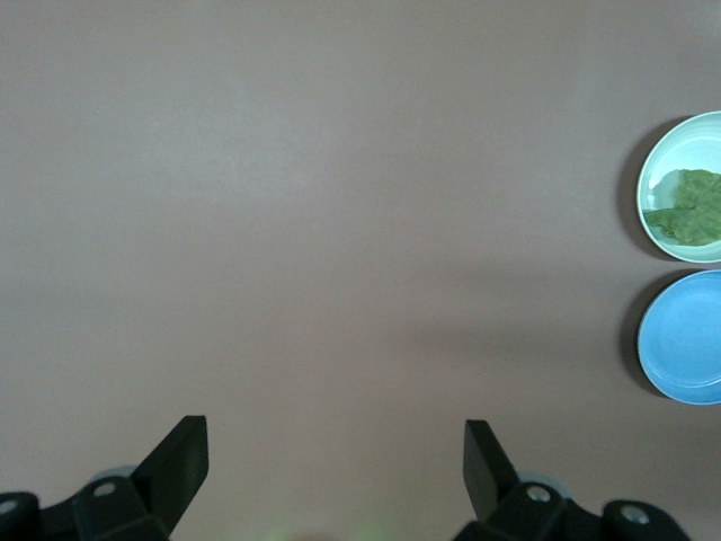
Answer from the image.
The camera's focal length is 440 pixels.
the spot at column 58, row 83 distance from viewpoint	0.59 meters.
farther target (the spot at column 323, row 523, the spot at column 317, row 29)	The spot at column 323, row 523.
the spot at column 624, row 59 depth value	0.58 meters.
